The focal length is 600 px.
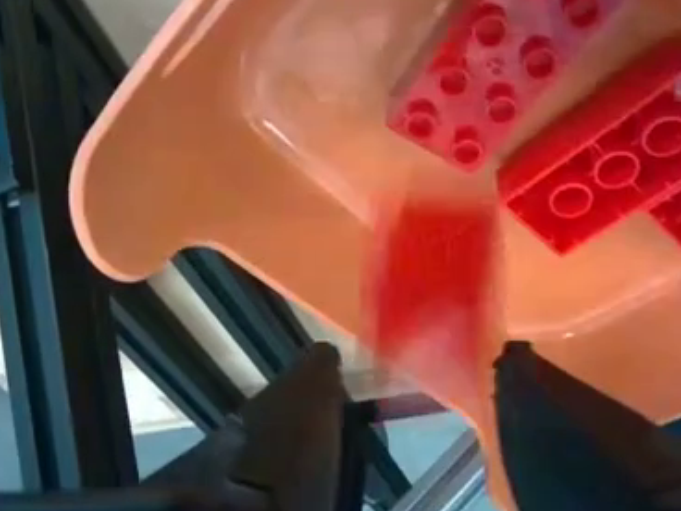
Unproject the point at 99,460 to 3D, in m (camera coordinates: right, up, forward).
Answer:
(-0.060, -0.051, 0.150)

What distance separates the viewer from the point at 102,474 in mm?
148

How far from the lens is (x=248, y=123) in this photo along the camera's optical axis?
188 mm

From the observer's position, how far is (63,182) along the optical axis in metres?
0.16

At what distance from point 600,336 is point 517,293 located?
0.116 feet

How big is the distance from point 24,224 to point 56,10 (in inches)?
2.60

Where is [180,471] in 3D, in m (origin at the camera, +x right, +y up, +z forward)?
(-0.017, -0.022, 0.062)

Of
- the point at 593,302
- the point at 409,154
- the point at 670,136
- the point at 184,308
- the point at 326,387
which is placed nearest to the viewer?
the point at 326,387

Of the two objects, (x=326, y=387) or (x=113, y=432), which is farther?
(x=113, y=432)

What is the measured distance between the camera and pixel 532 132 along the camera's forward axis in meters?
0.17

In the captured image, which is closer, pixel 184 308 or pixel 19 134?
pixel 19 134

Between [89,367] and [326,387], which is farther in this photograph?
[89,367]

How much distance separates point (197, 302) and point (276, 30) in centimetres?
13.7

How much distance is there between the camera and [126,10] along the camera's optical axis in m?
0.18

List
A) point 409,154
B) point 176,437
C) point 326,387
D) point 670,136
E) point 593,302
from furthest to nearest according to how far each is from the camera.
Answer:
point 176,437 → point 593,302 → point 409,154 → point 670,136 → point 326,387

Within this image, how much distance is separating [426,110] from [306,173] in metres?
0.05

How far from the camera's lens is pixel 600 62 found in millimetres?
153

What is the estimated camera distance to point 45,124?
0.16m

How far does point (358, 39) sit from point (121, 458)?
12.9 centimetres

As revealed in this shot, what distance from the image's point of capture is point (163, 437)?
34.9 cm

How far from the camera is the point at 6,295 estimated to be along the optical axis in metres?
0.15

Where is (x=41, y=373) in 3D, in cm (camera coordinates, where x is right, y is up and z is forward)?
(-7.4, -2.9, 15.0)

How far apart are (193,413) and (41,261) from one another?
0.16 m
